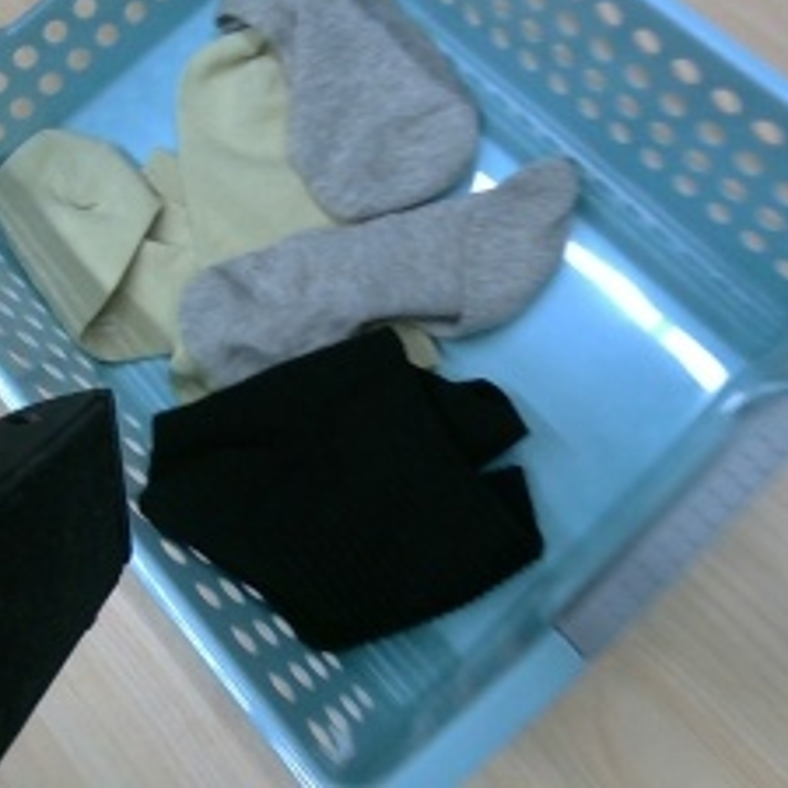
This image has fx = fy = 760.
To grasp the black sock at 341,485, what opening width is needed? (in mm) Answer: Approximately 106 mm
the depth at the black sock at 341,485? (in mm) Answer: Approximately 225 mm
